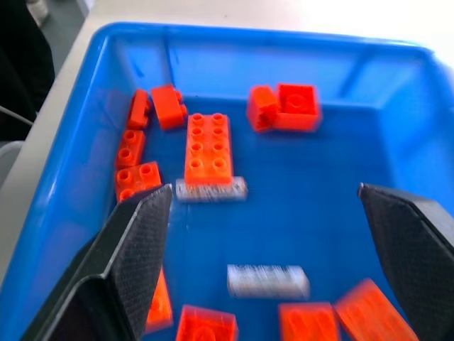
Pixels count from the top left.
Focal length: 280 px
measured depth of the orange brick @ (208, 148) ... 20 centimeters
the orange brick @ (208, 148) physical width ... 3 centimeters
